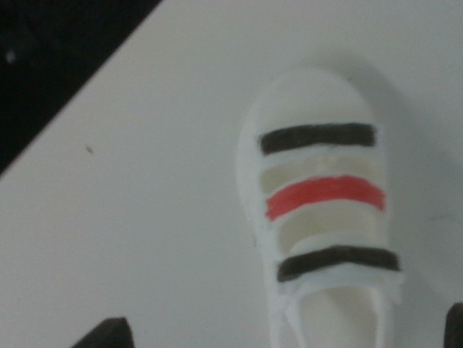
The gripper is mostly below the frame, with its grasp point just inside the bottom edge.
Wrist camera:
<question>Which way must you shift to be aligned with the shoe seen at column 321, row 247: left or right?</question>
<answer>Right</answer>
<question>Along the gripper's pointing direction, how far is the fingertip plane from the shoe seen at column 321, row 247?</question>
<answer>6.7 cm</answer>
